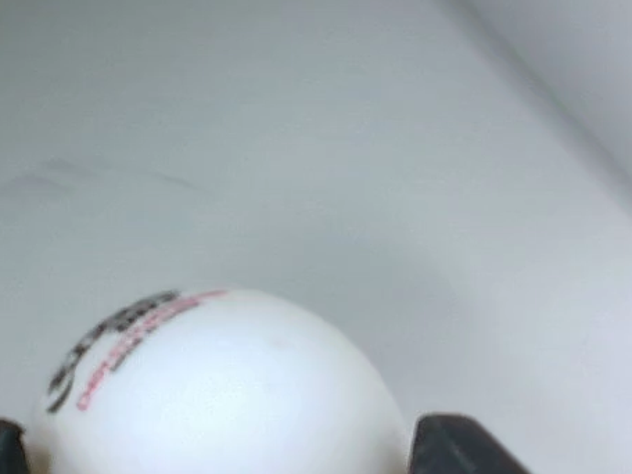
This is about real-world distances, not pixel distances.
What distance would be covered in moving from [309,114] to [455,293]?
34 millimetres

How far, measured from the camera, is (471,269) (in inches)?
7.34

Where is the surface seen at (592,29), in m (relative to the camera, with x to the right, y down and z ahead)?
(0.043, -0.032, 0.200)

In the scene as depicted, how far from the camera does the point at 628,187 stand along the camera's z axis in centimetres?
20.3

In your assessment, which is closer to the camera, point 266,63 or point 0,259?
point 0,259

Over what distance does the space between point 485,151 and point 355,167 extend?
22 millimetres

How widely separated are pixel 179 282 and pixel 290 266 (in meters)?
0.016

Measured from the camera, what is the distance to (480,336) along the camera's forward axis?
18.2 centimetres

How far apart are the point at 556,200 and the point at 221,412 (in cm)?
9.0

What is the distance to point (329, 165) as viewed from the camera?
7.31 inches

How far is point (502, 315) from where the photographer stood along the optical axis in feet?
0.607

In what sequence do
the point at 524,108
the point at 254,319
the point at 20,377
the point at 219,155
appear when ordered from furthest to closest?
the point at 524,108 → the point at 219,155 → the point at 20,377 → the point at 254,319

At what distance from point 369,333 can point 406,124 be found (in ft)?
0.116

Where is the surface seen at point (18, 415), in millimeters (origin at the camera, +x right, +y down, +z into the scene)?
(-37, 23, 156)

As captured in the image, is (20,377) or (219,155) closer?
(20,377)

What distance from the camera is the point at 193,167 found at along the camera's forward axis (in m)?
0.178

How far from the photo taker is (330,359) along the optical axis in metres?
0.131

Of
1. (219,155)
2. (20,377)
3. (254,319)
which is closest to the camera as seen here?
(254,319)

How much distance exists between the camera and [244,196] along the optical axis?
17.9 cm

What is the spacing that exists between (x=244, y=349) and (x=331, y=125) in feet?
0.225

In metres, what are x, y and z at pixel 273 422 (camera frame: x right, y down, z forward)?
(-0.004, 0.018, 0.122)

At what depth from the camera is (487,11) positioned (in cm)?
20.9

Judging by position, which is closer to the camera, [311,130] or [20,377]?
[20,377]
